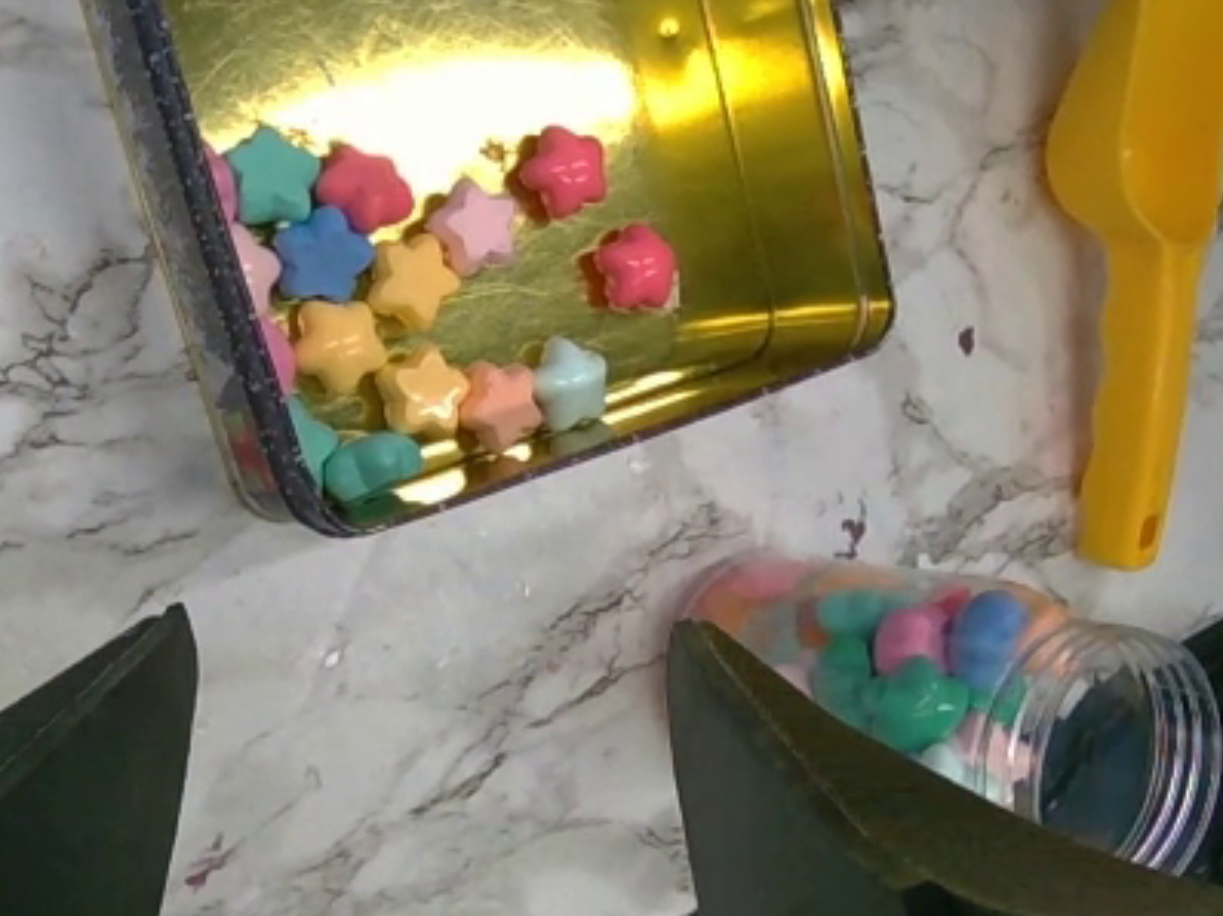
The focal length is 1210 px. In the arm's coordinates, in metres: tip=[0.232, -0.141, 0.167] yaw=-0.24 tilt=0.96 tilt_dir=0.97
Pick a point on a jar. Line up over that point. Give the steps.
Jar: pixel (1132, 723)
Going straight down, the gripper lands at: (163, 575)
Offset right in the picture ≈ 0.195 m
Offset up in the picture ≈ -0.034 m
Picture right, in the arm's axes = (cos(yaw), sin(yaw)) = (cos(-0.24), sin(-0.24)) = (0.971, -0.238)
Picture up, in the arm's axes = (-sin(yaw), cos(yaw)) = (0.238, 0.971)
Move = offset right · picture right + offset up · picture up = 0.195 · (0.971, -0.238) + (-0.034) · (0.238, 0.971) = (0.181, -0.079) m
New position = tip + move = (0.232, -0.141) + (0.181, -0.079) = (0.413, -0.220) m
Distance to move = √(0.181² + (-0.079)²) = 0.197 m
Lined up already (within 0.02 m)? 0.197 ≥ 0.02, so no
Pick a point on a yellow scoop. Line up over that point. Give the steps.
Yellow scoop: pixel (1144, 109)
Going straight down, the gripper lands at: (163, 575)
Offset right in the picture ≈ 0.295 m
Offset up in the picture ≈ 0.140 m
Picture right, in the arm's axes = (cos(yaw), sin(yaw)) = (cos(-0.24), sin(-0.24)) = (0.971, -0.238)
Picture up, in the arm's axes = (-sin(yaw), cos(yaw)) = (0.238, 0.971)
Move = offset right · picture right + offset up · picture up = 0.295 · (0.971, -0.238) + 0.140 · (0.238, 0.971) = (0.320, 0.066) m
New position = tip + move = (0.232, -0.141) + (0.320, 0.066) = (0.552, -0.075) m
Distance to move = √(0.320² + 0.066²) = 0.327 m
Lined up already (within 0.02 m)? 0.327 ≥ 0.02, so no
